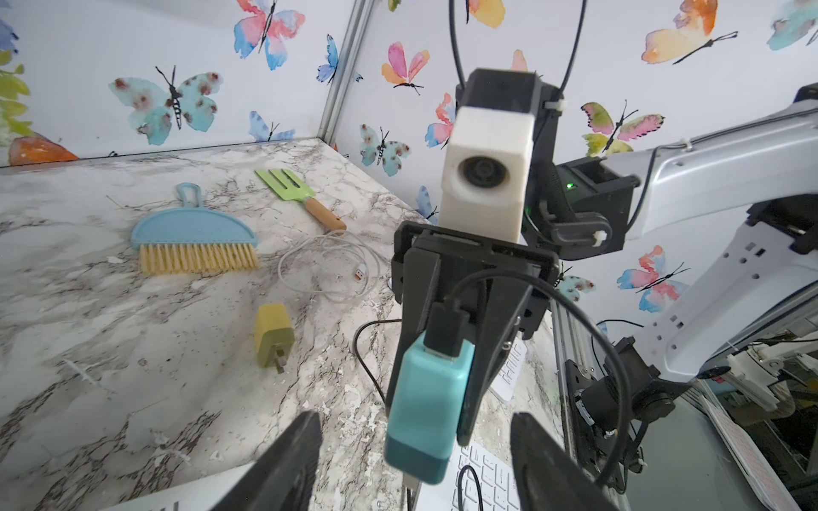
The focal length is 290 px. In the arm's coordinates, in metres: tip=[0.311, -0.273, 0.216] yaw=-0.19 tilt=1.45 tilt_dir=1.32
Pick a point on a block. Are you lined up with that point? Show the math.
Block: pixel (427, 408)
Going straight down, the gripper lands at: (399, 437)
Gap right in the image ≈ 0.006 m
Gap up in the image ≈ 0.006 m
Image right, in the arm's axes = (cos(yaw), sin(yaw)) = (cos(-0.19), sin(-0.19)) = (0.982, -0.189)
Image up, in the arm's axes = (-sin(yaw), cos(yaw)) = (0.189, 0.982)
Move = gap right * image right + gap up * image up = 0.006 * (0.982, -0.189) + 0.006 * (0.189, 0.982) = (0.007, 0.005) m
Goal = tip + move = (0.311, -0.273) + (0.007, 0.005) = (0.318, -0.268) m
Distance to move = sqrt(0.007^2 + 0.005^2) = 0.009 m
Lined up (within 0.02 m)? 0.009 < 0.02, so yes
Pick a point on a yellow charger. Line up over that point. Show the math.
Yellow charger: pixel (272, 334)
Going straight down, the gripper lands at: (399, 437)
Gap right in the image ≈ -0.069 m
Gap up in the image ≈ 0.142 m
Image right, in the arm's axes = (cos(yaw), sin(yaw)) = (cos(-0.19), sin(-0.19)) = (0.982, -0.189)
Image up, in the arm's axes = (-sin(yaw), cos(yaw)) = (0.189, 0.982)
Move = gap right * image right + gap up * image up = -0.069 * (0.982, -0.189) + 0.142 * (0.189, 0.982) = (-0.041, 0.152) m
Goal = tip + move = (0.311, -0.273) + (-0.041, 0.152) = (0.270, -0.121) m
Distance to move = sqrt((-0.041)^2 + 0.152^2) = 0.157 m
Already lined up (within 0.02 m)? 0.157 >= 0.02, so no
